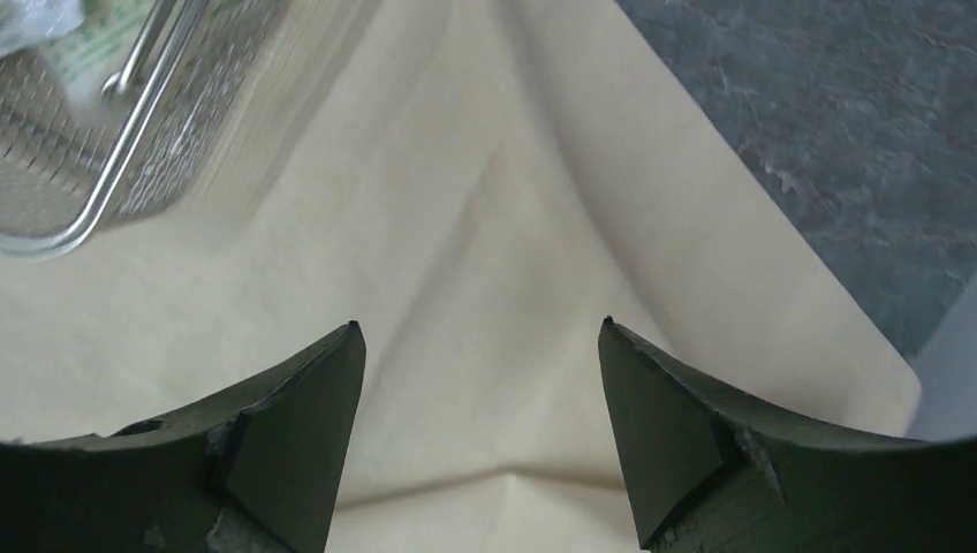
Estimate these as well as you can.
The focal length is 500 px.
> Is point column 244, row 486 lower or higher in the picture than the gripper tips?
lower
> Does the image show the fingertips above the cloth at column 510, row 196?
no
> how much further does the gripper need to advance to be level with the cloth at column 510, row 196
103 millimeters
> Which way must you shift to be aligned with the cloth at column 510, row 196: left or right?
right
